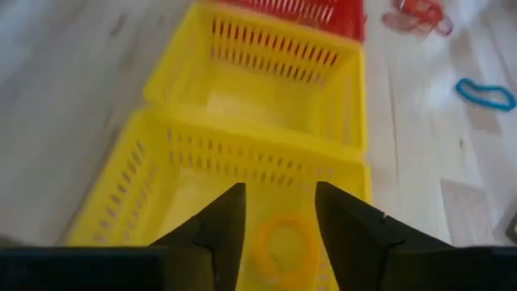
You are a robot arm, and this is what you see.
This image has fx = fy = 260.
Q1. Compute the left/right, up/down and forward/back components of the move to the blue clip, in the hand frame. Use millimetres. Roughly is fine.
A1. right: 242, up: 23, forward: 231

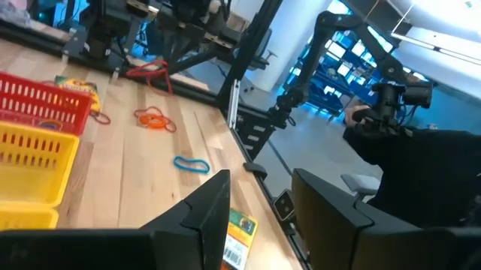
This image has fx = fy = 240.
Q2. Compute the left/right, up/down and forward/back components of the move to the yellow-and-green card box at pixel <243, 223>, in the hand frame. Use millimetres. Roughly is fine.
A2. left: 9, down: 208, forward: 222

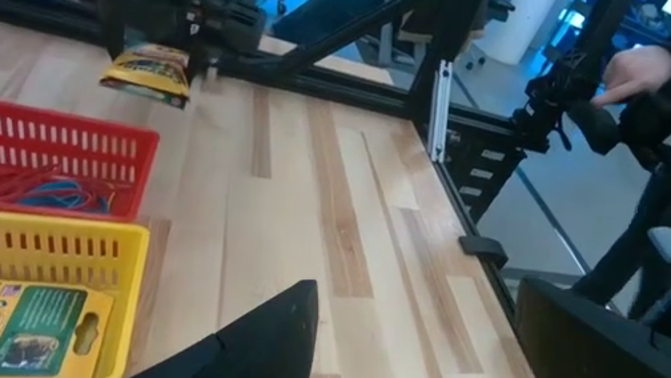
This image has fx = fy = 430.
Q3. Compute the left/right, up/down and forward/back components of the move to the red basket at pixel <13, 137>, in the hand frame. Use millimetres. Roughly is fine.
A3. left: 301, up: 4, forward: 238

